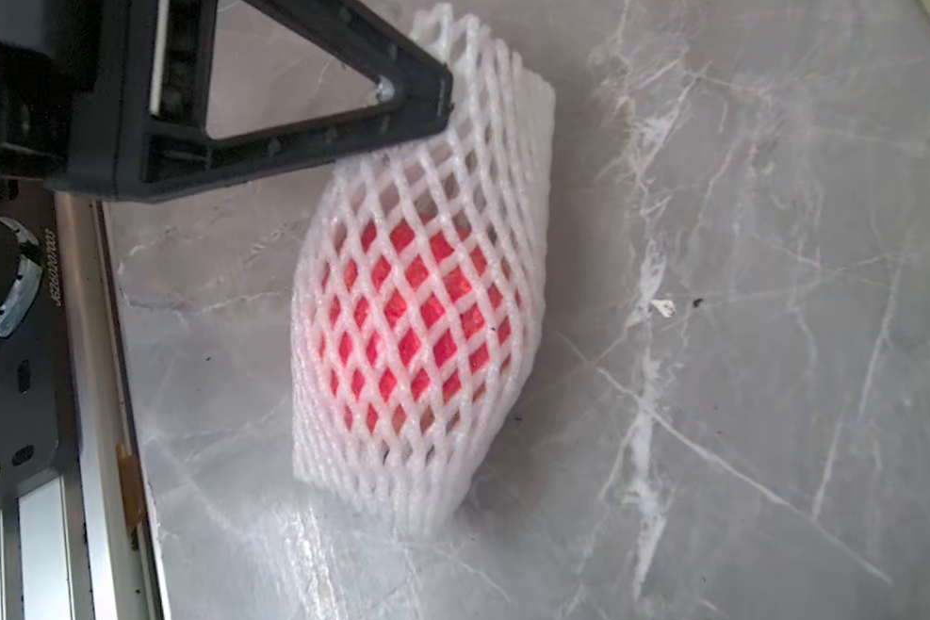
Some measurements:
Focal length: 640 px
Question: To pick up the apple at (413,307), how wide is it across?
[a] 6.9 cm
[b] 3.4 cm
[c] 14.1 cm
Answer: a

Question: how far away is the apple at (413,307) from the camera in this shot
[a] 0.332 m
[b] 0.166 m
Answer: b

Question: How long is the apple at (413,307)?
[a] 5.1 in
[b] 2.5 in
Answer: a

